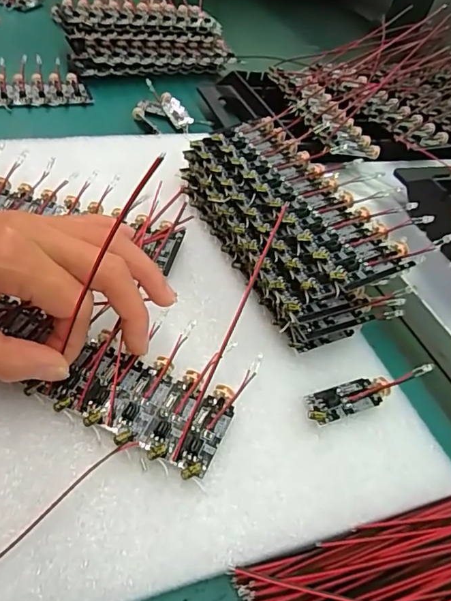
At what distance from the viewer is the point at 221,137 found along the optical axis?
339mm

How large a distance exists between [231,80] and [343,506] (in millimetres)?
390

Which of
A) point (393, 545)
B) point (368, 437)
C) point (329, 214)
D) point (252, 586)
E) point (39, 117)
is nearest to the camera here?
point (252, 586)

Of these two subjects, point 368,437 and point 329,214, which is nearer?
point 368,437

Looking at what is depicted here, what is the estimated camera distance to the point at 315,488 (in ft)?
0.70

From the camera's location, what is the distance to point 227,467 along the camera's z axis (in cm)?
21.2

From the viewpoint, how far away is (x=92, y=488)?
0.19m

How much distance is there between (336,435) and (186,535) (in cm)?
8.4

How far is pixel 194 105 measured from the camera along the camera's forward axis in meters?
0.47

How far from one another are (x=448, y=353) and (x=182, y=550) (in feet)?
0.60

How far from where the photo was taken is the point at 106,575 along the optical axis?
0.572 feet

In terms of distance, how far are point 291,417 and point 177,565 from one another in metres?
0.08

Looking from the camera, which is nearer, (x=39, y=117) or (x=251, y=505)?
(x=251, y=505)

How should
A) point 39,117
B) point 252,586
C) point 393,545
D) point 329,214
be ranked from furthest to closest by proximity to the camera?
point 39,117 → point 329,214 → point 393,545 → point 252,586

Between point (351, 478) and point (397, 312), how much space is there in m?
0.10

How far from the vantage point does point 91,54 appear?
1.516ft

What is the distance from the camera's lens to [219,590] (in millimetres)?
187

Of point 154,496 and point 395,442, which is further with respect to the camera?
point 395,442

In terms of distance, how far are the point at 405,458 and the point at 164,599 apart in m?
0.12

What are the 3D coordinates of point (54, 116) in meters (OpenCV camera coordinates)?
(-0.150, -0.161, 0.420)

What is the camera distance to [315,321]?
25.3 cm

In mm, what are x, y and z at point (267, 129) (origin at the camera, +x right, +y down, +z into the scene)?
(28, -119, 343)

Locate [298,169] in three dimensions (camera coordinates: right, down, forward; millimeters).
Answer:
(46, -83, 315)
